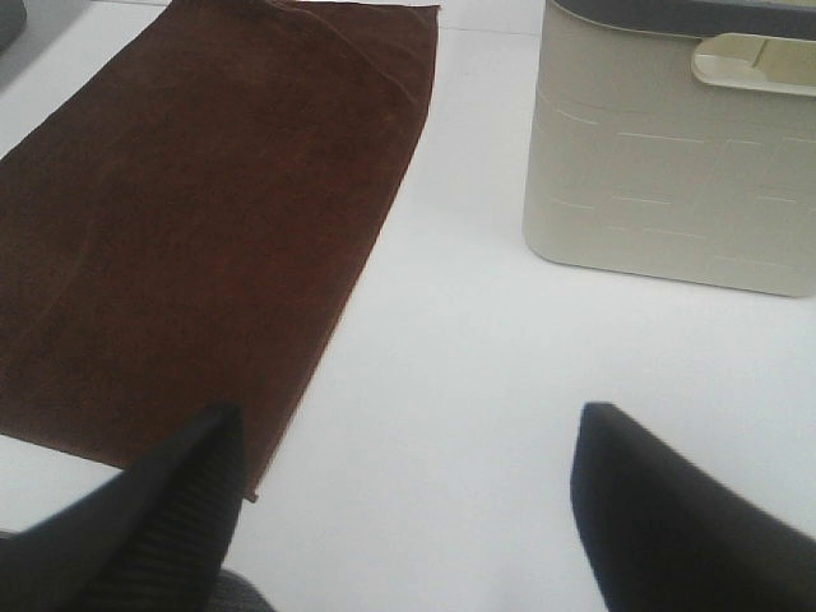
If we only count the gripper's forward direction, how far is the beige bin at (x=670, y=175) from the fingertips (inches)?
10.7 in.
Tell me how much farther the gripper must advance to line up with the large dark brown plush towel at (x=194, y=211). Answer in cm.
38.7 cm.
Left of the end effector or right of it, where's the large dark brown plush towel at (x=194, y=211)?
Left.
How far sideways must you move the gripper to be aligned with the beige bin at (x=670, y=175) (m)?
Right by 0.159 m.
